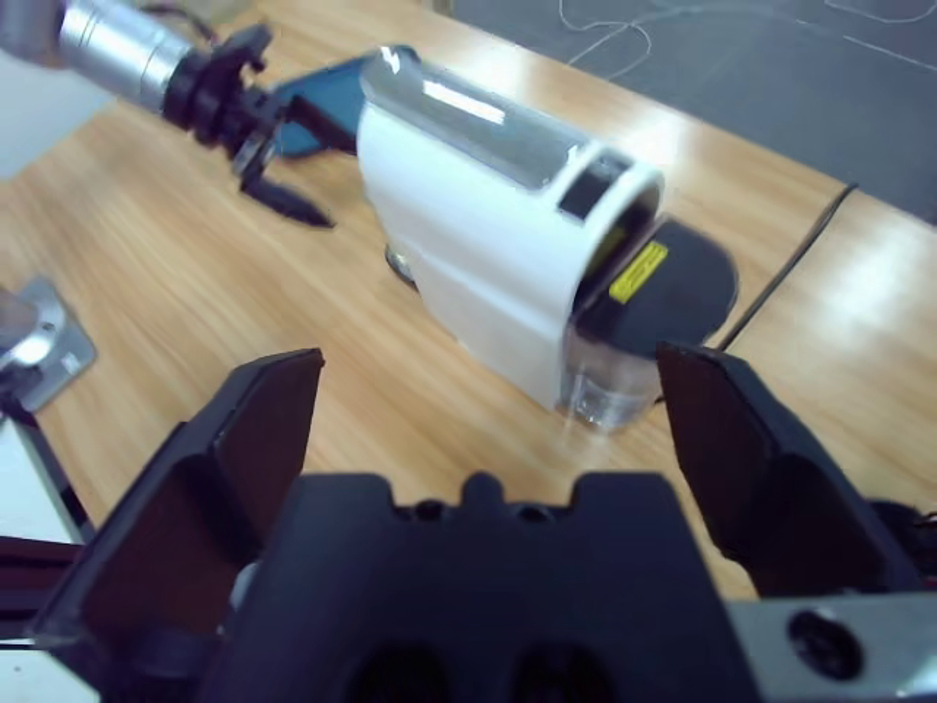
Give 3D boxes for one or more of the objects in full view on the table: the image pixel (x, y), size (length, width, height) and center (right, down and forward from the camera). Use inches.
white coffee machine: [507, 218]; [9.4, 4.0, 8.8]; [0.3, -3.2, 14.4] in

